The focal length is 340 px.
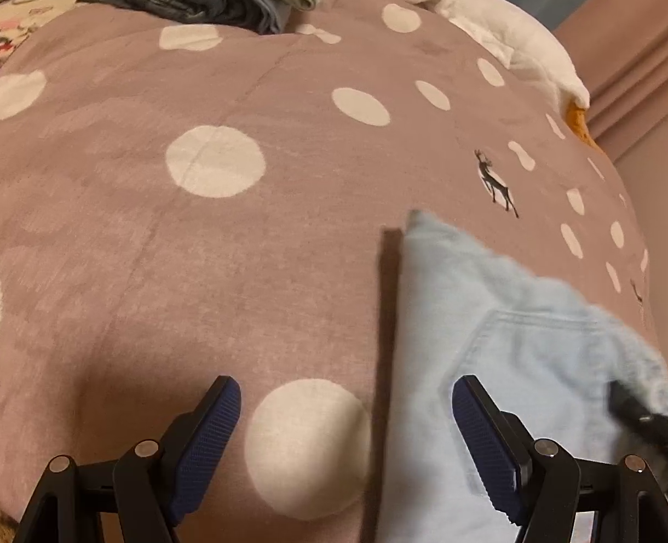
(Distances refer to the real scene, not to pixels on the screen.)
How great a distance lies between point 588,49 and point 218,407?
170.7 cm

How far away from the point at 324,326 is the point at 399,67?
0.436 metres

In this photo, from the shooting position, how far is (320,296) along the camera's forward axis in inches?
7.50

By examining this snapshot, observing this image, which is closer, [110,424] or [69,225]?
[110,424]

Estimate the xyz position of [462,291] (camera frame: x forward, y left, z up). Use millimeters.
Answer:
(171, -69, -10)

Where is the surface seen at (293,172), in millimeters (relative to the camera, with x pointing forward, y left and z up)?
(229, 29, 70)

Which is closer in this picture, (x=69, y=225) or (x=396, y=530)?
(x=396, y=530)

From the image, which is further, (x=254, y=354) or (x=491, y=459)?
(x=254, y=354)

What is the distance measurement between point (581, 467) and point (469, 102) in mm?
574

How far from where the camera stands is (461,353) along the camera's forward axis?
0.510 feet

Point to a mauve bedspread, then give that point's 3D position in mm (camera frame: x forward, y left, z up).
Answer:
(133, 244), at (152, 103, 15)

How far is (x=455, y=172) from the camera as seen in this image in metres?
0.346

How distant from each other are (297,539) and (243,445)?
5.2cm

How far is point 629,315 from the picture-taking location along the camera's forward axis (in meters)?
0.481

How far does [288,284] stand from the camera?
185 mm

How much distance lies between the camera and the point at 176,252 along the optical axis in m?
0.162

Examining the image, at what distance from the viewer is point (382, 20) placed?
0.445 metres

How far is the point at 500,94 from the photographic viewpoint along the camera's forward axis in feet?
1.671
